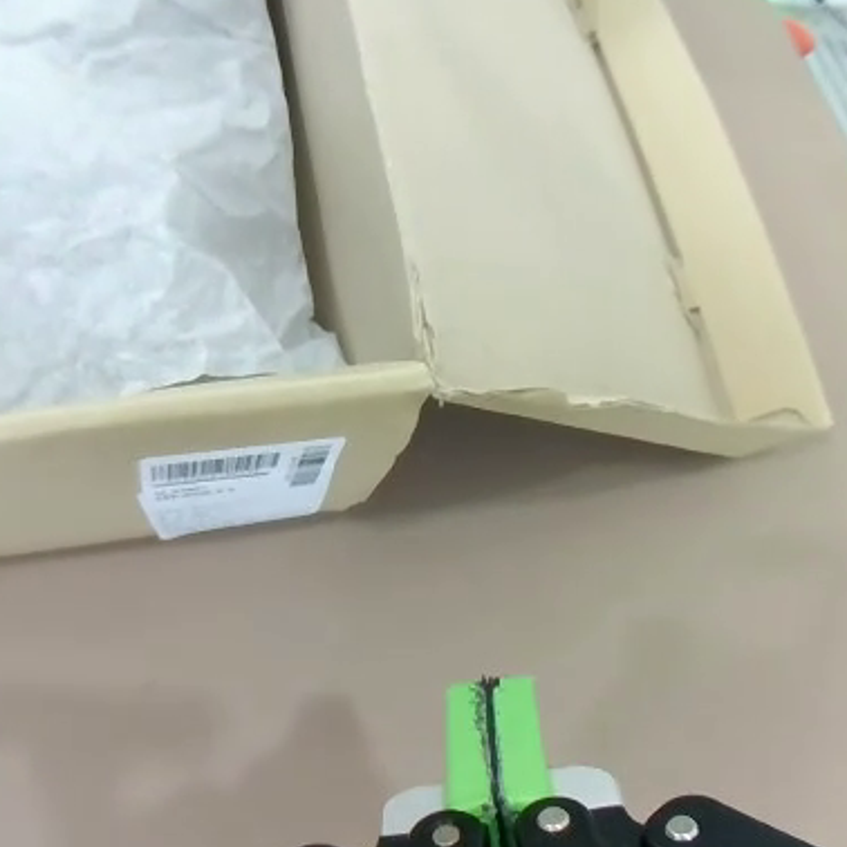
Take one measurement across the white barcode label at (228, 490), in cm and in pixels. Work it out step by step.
Physical size ≈ 5.2 cm
Endpoints: (139, 500), (331, 480)
Size in pixels = √((331 - 139)² + (500 - 480)²) = 193 px
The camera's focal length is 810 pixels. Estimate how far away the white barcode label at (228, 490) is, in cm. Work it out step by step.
Distance from the camera = focal length · physical size / size in pixels = 810 · 5.2 / 193 = 21.8 cm
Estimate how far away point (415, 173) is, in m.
0.201
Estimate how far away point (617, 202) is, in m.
0.328
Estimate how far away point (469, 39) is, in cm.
25.2
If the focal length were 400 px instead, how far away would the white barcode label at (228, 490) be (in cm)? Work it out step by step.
Distance from the camera = focal length · physical size / size in pixels = 400 · 5.2 / 193 = 10.8 cm
